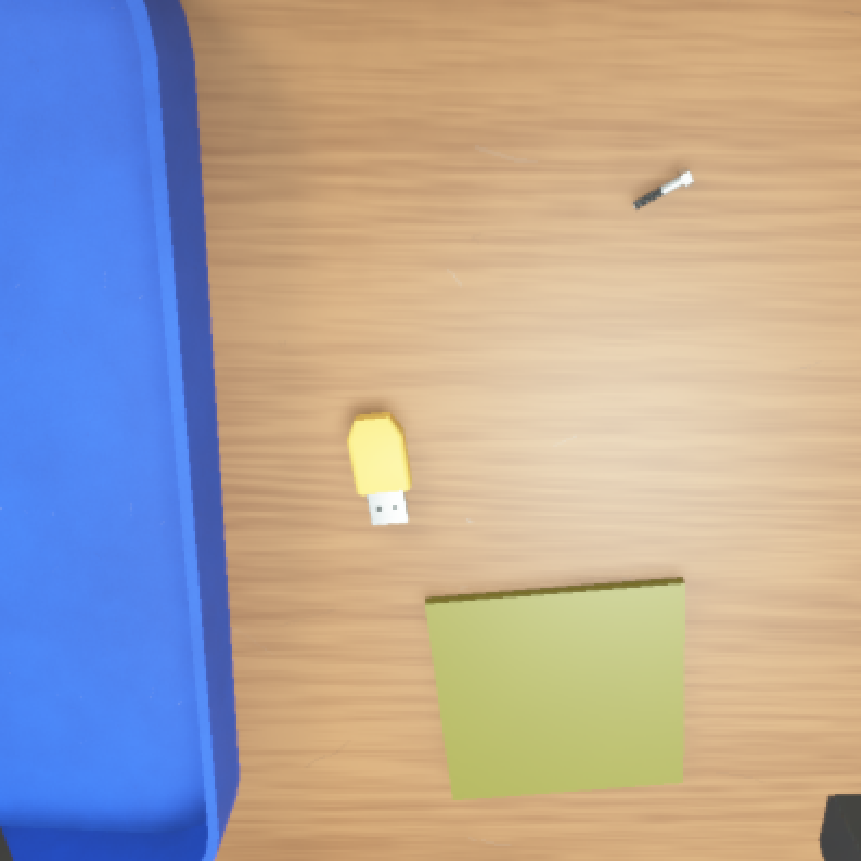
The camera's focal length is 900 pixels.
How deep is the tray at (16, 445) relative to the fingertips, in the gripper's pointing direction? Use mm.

About 192mm along the axis.

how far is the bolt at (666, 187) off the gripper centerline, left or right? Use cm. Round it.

Around 6cm right.

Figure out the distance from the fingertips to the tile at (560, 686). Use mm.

The gap is 230mm.

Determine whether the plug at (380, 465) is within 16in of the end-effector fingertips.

yes

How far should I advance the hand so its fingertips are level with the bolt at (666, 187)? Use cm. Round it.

19cm ahead.

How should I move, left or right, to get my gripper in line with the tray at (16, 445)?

Left.

